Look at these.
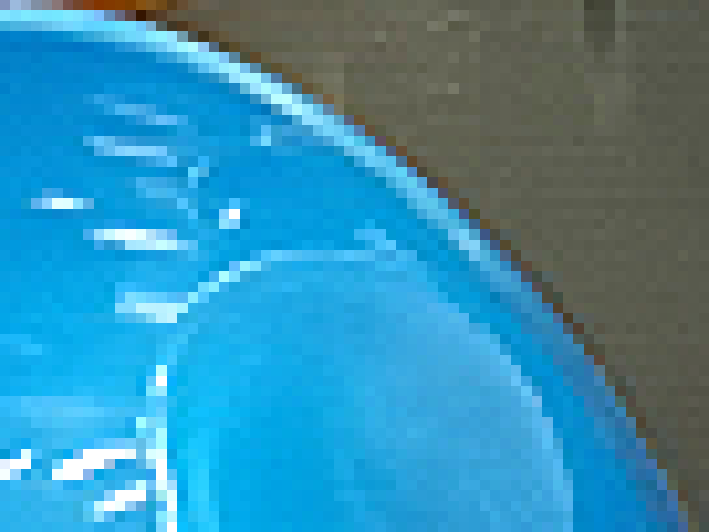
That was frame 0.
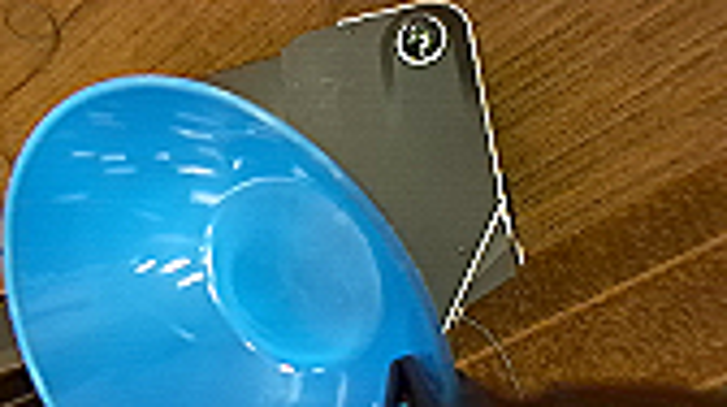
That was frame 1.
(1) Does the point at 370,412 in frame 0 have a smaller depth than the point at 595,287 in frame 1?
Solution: Yes.
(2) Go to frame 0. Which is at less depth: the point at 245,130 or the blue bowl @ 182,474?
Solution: The point at 245,130.
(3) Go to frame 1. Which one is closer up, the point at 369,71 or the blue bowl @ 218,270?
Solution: The blue bowl @ 218,270.
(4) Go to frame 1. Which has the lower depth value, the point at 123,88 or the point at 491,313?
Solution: The point at 123,88.
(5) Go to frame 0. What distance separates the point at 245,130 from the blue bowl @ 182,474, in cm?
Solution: Approx. 8.2 centimetres.
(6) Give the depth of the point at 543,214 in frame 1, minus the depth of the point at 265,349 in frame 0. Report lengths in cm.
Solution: 45.6 centimetres.
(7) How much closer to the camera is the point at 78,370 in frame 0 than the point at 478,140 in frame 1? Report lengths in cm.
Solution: 20.5 centimetres.
